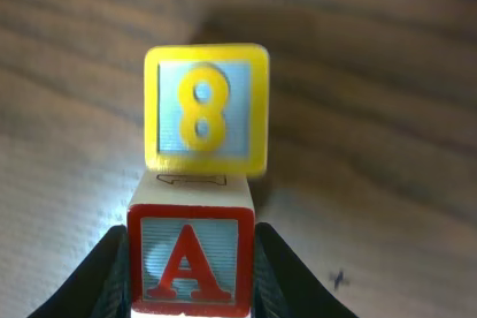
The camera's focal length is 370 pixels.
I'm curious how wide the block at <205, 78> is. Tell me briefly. Probably around 29 millimeters.
